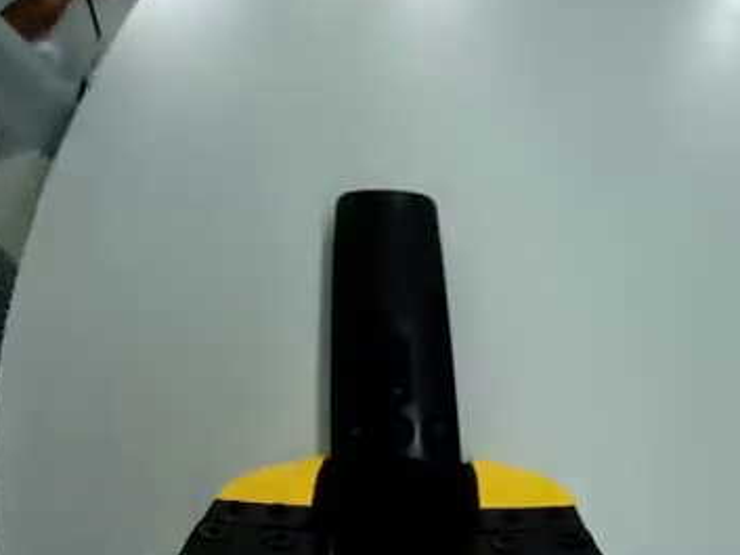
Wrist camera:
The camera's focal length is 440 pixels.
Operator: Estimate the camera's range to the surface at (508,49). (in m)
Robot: 0.225
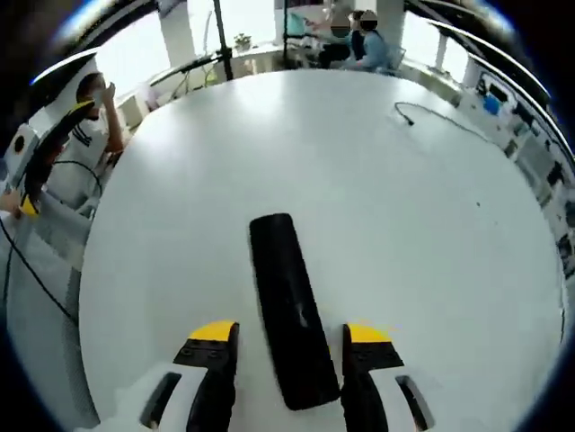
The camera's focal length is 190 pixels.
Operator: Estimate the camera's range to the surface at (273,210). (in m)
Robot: 0.180
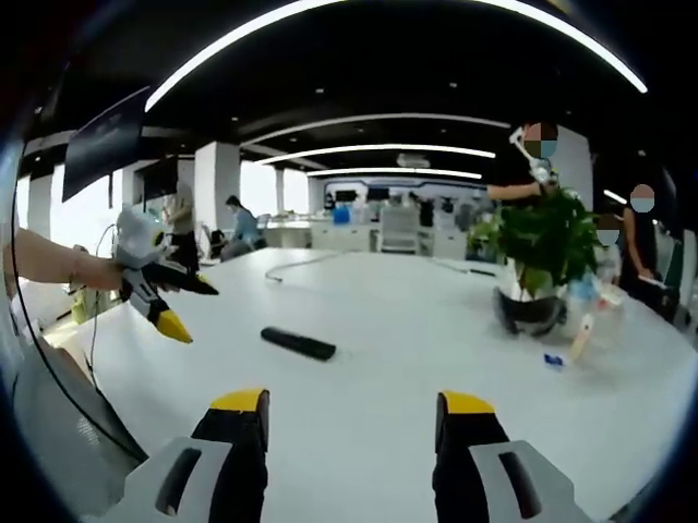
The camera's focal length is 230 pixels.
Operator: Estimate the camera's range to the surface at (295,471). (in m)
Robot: 0.166
